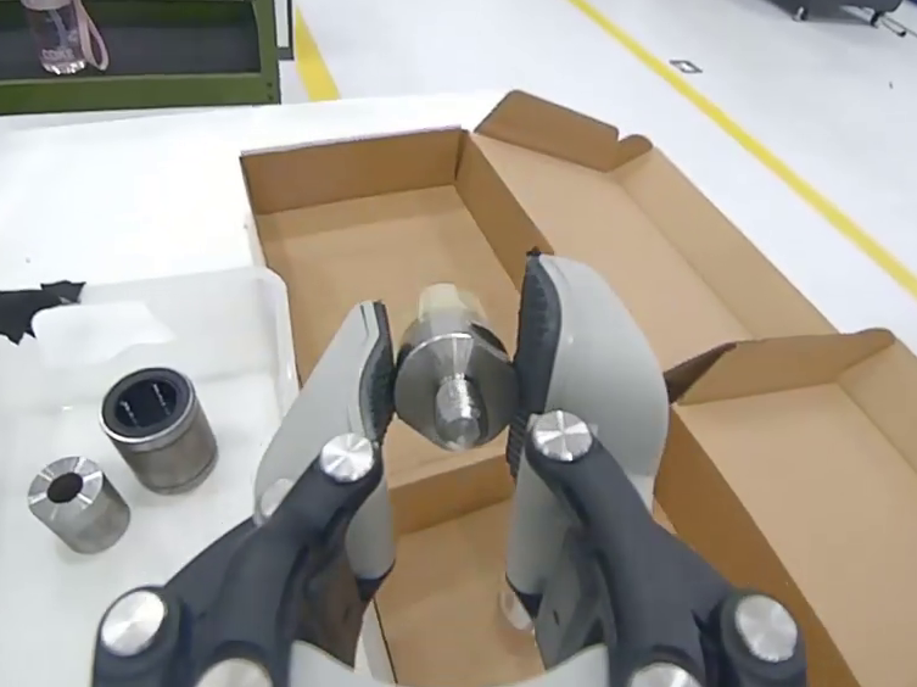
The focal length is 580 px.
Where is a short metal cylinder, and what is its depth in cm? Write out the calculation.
Location: (76, 501)
Opposite edges: (43, 468), (116, 541)
Span in the image = sqrt((116 - 43)^2 + (541 - 468)^2) = 103 px
True span ≈ 5.9 cm
Distance from the camera = focal length * true span / span in the image = 580 * 5.9 / 103 = 33.2 cm
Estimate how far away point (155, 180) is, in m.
0.557
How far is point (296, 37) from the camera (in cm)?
200.3
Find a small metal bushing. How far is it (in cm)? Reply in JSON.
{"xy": [162, 447], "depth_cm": 32.3}
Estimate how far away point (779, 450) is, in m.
0.378
